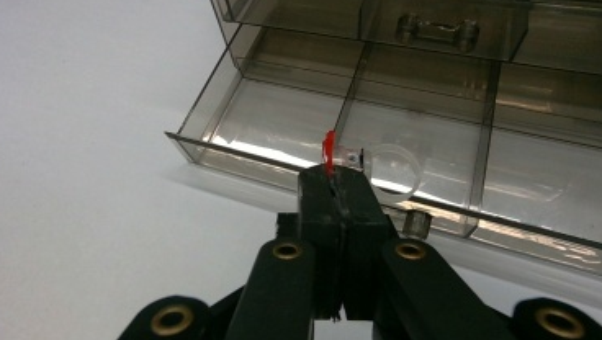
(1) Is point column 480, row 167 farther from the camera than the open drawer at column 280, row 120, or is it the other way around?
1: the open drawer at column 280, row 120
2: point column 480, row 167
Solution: 1
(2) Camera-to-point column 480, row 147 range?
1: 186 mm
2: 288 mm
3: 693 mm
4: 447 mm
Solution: 1
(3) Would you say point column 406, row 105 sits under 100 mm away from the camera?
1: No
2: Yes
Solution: 1
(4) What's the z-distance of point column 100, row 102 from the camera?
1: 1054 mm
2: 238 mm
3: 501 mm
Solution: 2
